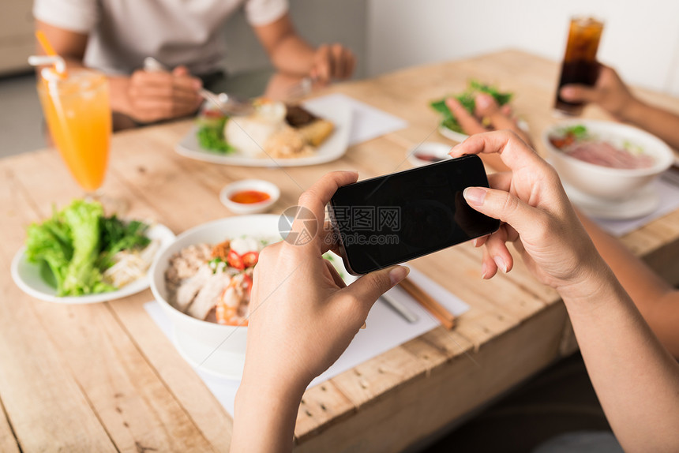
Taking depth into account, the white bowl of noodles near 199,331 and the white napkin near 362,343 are 15.1cm apart.
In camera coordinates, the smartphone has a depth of 55.5cm.
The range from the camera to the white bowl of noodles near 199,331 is 61.3cm.
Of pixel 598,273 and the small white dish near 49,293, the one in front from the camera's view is pixel 598,273.
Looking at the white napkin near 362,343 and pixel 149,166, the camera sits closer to the white napkin near 362,343.
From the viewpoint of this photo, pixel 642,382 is 60.6cm away.
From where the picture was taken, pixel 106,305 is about 71.4cm away.
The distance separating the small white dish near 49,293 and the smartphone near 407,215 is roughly 37.9cm.
